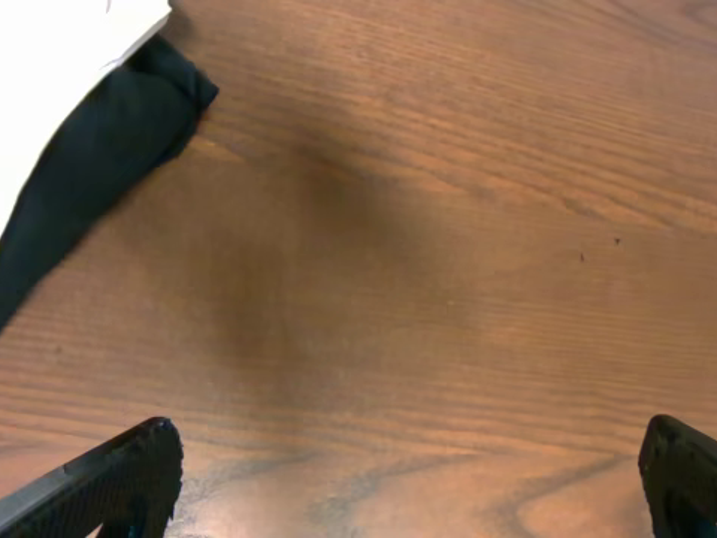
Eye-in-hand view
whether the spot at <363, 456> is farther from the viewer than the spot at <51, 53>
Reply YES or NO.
YES

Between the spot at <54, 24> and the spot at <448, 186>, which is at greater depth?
The spot at <448, 186>

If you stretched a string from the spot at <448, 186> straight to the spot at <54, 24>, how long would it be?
24.8 cm

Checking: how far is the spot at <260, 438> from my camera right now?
29.0 cm

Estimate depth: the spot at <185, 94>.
30.5 cm

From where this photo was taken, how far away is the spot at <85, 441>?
27.6 cm

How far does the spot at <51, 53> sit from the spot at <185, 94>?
7.3 cm

